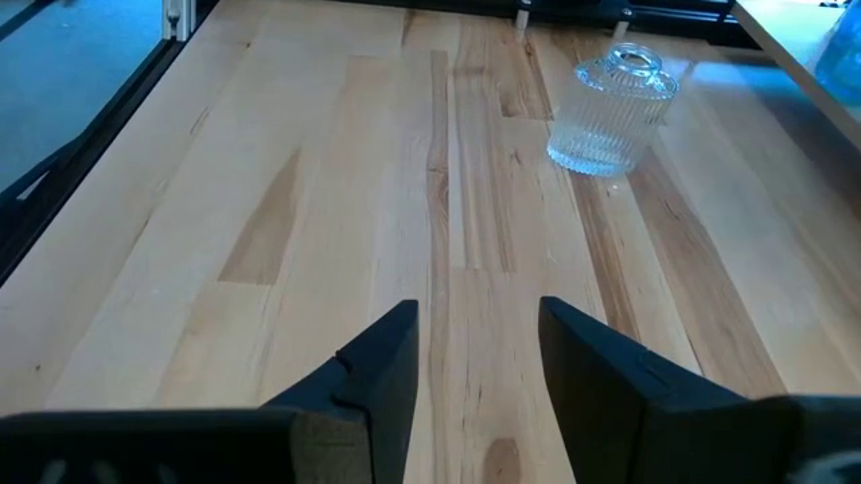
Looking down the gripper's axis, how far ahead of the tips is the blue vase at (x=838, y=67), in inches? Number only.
11
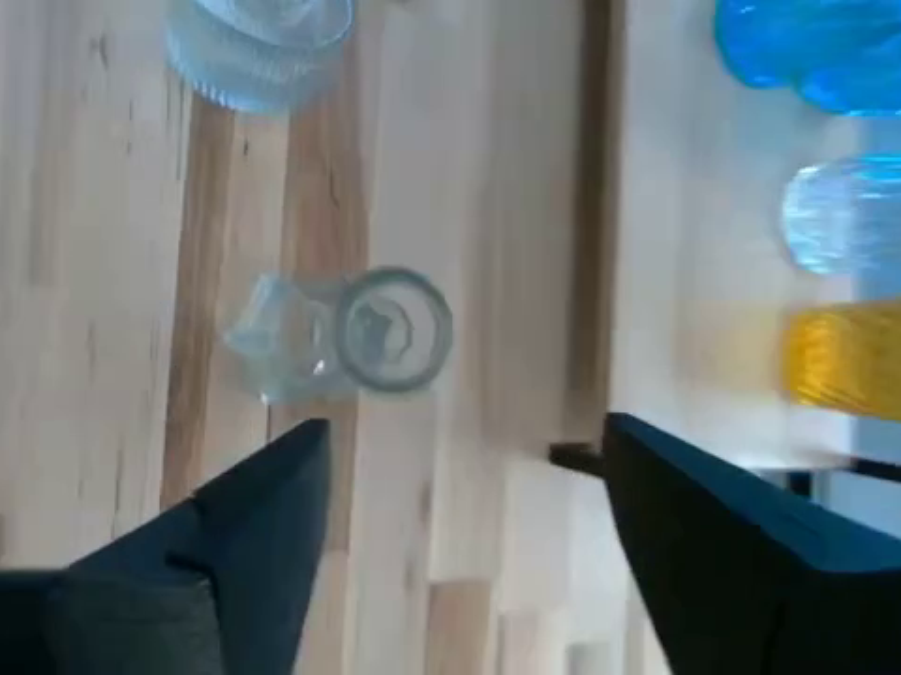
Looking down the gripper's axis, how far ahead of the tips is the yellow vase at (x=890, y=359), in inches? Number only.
7
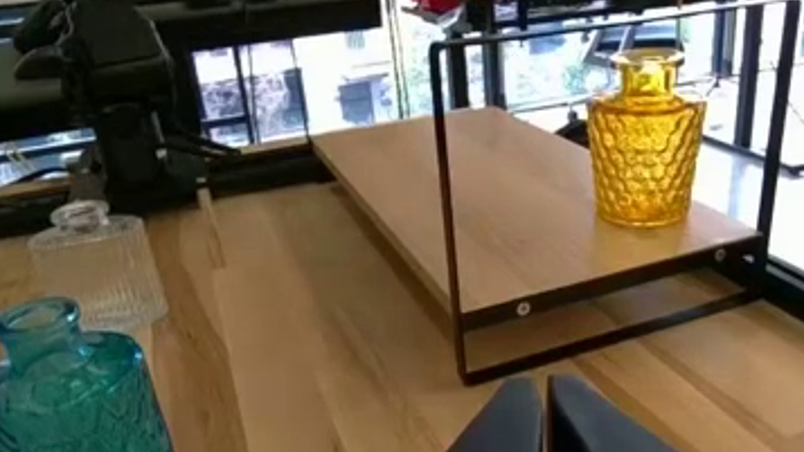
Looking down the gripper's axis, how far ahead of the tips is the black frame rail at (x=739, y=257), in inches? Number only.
14
